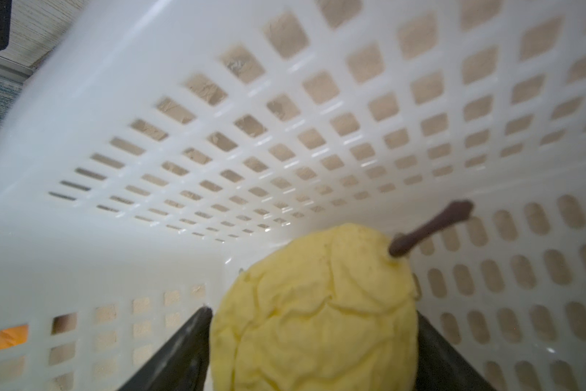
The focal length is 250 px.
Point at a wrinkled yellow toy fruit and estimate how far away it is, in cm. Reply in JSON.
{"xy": [314, 335], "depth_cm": 6.5}
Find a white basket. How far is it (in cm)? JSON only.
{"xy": [539, 277], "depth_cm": 8.8}
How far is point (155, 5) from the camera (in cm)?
4.1
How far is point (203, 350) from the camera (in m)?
0.087
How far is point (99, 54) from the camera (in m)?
0.047
